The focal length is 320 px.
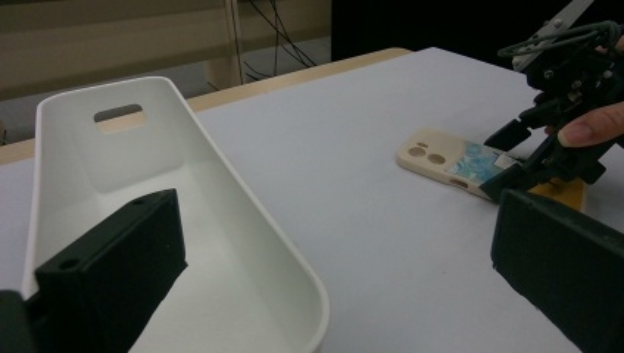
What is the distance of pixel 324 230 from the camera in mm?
269

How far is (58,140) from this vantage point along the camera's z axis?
24.3 cm

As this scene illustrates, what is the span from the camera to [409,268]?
23.9 cm

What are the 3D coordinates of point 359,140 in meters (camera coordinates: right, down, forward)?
(0.058, -0.043, 0.381)

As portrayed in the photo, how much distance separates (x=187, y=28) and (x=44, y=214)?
5.150 ft

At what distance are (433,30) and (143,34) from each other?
48.30 inches

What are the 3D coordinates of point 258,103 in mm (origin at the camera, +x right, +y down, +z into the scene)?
(-76, -105, 458)

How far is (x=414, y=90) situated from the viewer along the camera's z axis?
1.626ft

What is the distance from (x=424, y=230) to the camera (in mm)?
269

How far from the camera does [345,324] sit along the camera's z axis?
0.20m

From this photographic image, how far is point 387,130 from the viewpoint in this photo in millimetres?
399

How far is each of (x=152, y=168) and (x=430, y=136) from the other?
0.990ft

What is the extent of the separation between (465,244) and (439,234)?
2.1 cm

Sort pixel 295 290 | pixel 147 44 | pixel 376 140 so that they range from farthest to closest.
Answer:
pixel 147 44 → pixel 376 140 → pixel 295 290

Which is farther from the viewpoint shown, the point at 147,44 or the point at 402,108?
the point at 147,44

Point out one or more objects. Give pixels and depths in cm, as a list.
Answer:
- case (442, 158): 33.3 cm

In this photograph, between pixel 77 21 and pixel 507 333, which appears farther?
pixel 77 21

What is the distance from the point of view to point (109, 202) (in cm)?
29.4
